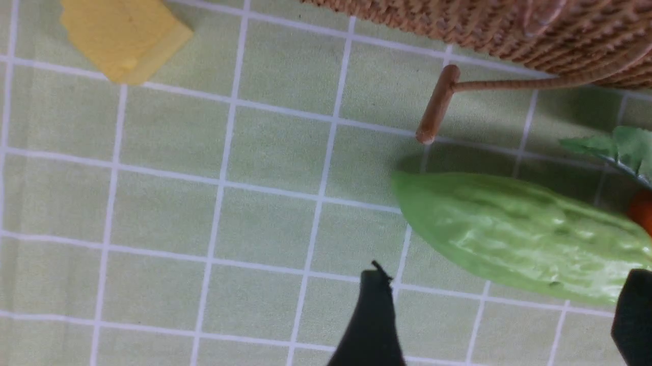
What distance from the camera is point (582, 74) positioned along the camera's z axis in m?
0.195

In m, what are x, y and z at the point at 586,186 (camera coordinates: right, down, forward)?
(0.133, -0.001, 0.239)

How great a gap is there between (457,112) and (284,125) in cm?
8.5

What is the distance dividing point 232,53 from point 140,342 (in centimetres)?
14.8

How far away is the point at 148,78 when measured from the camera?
20.4 centimetres

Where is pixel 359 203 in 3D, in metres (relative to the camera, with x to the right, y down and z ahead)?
(0.015, 0.007, 0.229)

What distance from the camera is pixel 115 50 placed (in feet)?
0.560

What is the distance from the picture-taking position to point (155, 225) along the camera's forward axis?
219 millimetres

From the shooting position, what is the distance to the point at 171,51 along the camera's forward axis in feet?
0.650

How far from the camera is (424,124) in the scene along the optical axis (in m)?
0.182

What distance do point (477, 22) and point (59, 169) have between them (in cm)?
18.9

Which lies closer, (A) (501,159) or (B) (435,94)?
(B) (435,94)

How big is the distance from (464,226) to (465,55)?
8.5cm

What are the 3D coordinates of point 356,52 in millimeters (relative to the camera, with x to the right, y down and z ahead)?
(13, -64, 216)

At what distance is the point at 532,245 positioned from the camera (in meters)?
0.191

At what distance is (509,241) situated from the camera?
192mm

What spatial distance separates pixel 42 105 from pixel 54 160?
0.025m

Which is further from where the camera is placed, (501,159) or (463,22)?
(501,159)

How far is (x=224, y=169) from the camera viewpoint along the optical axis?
8.59 inches

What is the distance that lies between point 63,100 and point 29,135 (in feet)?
0.073
